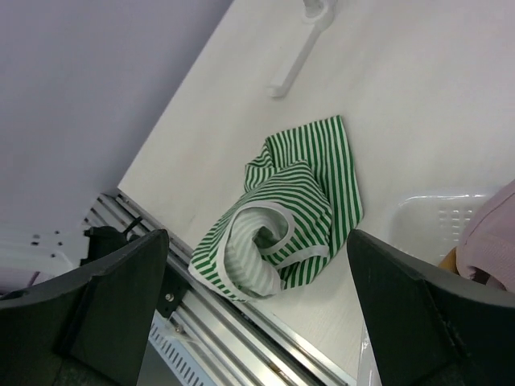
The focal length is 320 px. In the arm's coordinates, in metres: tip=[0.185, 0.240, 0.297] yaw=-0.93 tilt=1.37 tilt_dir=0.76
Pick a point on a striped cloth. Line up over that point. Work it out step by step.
Striped cloth: pixel (270, 244)
Where the gripper would land: (387, 306)
Offset right in the picture ≈ -0.099 m
Offset up in the picture ≈ 0.066 m
Picture right, in the arm's axes = (cos(yaw), sin(yaw)) = (cos(-0.93), sin(-0.93)) = (0.598, -0.802)
Picture up, in the arm's axes = (-sin(yaw), cos(yaw)) = (0.802, 0.598)
Move = offset right × picture right + offset up × picture up = -0.099 × (0.598, -0.802) + 0.066 × (0.802, 0.598) = (-0.006, 0.119) m
New position = tip + move = (0.185, 0.240) + (-0.006, 0.119) = (0.179, 0.359) m
Length of the move = √((-0.006)² + 0.119²) = 0.119 m
Lined up already (within 0.02 m)? 0.119 ≥ 0.02, so no
